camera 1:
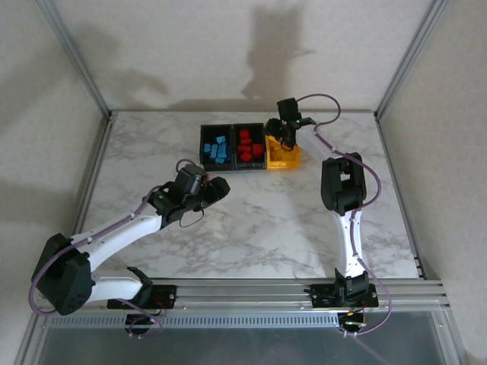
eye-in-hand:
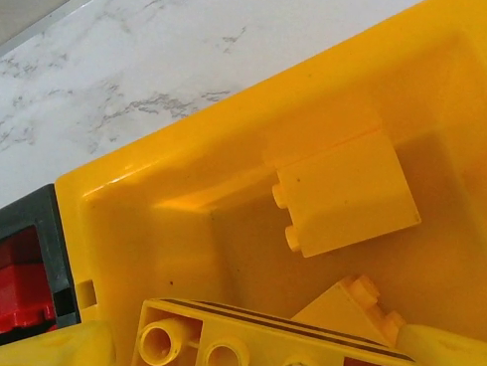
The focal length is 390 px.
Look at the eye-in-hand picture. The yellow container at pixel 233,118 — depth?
It's about 0.097 m away.
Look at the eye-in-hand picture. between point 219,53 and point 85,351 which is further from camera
Point 219,53 is further.
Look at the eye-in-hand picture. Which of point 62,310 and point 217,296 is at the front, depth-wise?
I'd say point 62,310.
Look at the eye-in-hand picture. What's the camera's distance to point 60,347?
It's roughly 0.076 m from the lens.
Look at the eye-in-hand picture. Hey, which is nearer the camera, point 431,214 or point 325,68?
Point 325,68 is closest.
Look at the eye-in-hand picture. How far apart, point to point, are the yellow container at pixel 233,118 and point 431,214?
roughly 0.089 m
